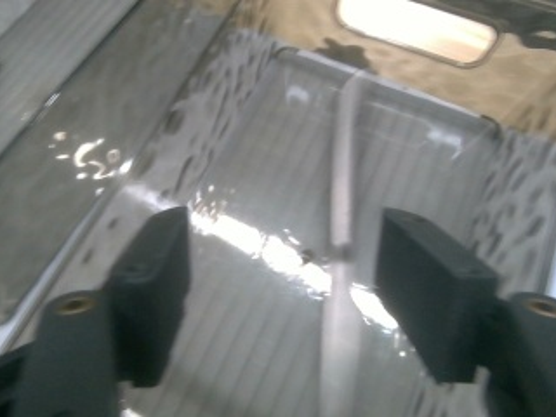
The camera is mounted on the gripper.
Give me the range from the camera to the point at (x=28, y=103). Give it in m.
Approximately 0.240 m
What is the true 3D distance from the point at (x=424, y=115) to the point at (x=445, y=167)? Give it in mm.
Approximately 36 mm
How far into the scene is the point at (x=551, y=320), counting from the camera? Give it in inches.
Approximately 2.5 in
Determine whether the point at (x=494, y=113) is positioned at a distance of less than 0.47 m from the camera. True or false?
True
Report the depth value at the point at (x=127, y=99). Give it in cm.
Approximately 20.1 cm
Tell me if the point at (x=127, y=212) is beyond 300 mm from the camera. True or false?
False
